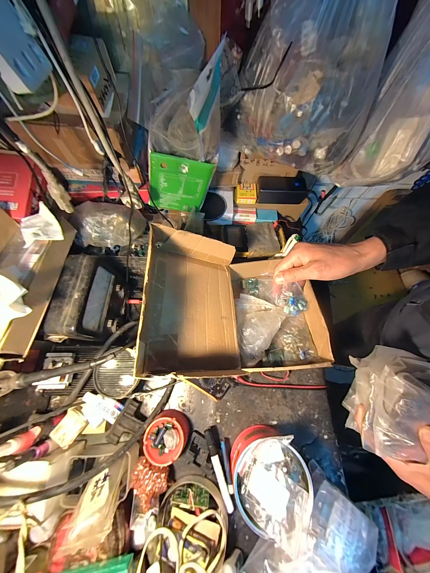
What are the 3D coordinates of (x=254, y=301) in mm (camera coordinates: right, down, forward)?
(100, 37, 494)

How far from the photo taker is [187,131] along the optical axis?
1.152ft

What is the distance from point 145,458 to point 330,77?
0.713 metres

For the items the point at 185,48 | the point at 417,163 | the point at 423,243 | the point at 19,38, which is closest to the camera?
the point at 19,38

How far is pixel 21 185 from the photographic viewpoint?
36.8cm

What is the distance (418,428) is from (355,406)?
0.080 m

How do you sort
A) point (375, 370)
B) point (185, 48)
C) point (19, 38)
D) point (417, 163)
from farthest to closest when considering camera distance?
point (417, 163), point (185, 48), point (375, 370), point (19, 38)

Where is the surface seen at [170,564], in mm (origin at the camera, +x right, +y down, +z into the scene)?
(-73, 453, 313)

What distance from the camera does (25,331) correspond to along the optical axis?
0.954ft

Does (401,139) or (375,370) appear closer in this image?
(375,370)

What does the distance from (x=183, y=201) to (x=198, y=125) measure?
0.182m

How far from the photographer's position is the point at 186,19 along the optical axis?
33.6 centimetres

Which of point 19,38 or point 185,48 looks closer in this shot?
point 19,38

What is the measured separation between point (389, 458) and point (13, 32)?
0.646m

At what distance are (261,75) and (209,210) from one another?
0.961 feet

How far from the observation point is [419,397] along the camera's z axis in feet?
0.813

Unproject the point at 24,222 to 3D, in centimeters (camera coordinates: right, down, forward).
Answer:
(-34.8, -11.7, 35.1)

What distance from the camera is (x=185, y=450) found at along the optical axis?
0.393 meters

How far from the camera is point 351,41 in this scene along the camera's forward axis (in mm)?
262

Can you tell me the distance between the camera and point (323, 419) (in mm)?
426

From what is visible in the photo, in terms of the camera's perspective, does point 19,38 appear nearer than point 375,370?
Yes

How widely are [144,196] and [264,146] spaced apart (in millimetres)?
317

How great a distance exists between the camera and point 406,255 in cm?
27.3
